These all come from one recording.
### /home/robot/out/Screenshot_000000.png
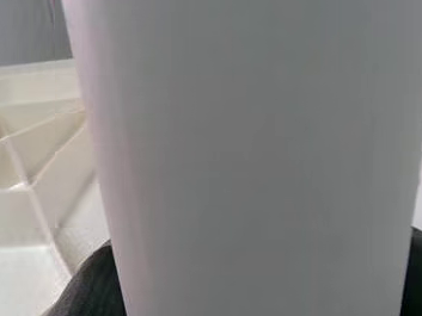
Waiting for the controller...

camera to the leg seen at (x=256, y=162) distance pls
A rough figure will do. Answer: The leg seen at (x=256, y=162) sits about 5 cm away.
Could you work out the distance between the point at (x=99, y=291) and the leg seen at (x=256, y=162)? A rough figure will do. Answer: The distance is about 3 cm.
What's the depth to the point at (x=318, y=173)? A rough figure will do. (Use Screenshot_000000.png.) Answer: Around 5 cm.
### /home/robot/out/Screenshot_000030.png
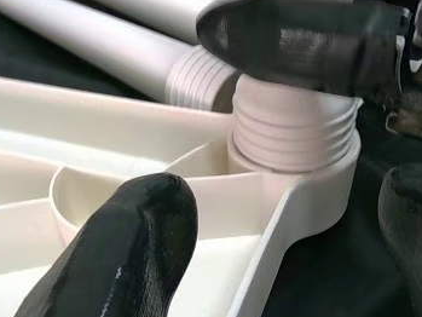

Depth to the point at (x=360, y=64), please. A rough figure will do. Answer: Roughly 14 cm from the viewpoint.
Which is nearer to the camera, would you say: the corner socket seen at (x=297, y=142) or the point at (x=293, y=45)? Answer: It looks like the point at (x=293, y=45) is nearer.
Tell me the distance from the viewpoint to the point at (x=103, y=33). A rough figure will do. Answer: It's 29 cm away.
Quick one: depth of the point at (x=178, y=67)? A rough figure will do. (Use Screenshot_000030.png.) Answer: Its depth is about 25 cm.
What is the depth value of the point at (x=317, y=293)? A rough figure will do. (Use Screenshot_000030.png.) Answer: Approximately 19 cm.
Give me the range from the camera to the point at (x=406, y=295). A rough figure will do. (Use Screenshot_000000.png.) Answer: 6 cm.
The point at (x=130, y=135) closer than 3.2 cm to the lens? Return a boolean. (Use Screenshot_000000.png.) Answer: False
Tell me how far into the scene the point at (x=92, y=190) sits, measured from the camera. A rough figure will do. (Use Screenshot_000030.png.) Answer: 20 cm.
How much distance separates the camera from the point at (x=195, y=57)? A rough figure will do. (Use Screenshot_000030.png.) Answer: I'd estimate 25 cm.
